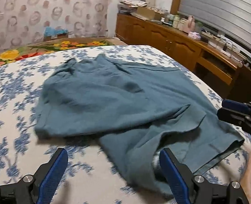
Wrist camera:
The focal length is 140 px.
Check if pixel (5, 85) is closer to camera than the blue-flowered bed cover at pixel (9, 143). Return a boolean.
False
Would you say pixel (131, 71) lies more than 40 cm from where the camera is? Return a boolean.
False
